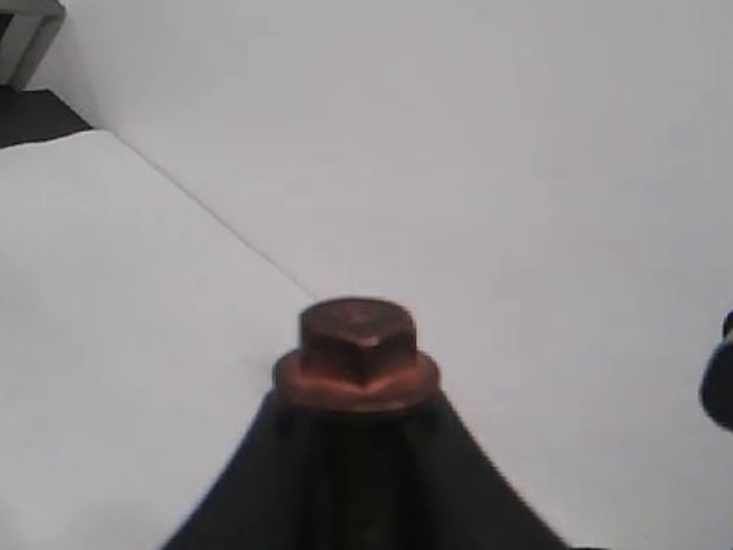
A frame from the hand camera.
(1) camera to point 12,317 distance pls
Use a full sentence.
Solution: The depth of point 12,317 is 20 in.
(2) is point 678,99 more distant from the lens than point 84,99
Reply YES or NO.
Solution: NO
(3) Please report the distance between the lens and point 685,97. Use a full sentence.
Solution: In camera coordinates, point 685,97 has a depth of 23 in.
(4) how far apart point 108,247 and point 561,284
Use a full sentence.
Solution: The straight-line distance between point 108,247 and point 561,284 is 12 in.
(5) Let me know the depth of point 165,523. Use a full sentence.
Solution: Relative to the camera, point 165,523 sits at a depth of 18 in.
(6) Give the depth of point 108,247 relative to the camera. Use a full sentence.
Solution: The distance from the camera to point 108,247 is 24 in.
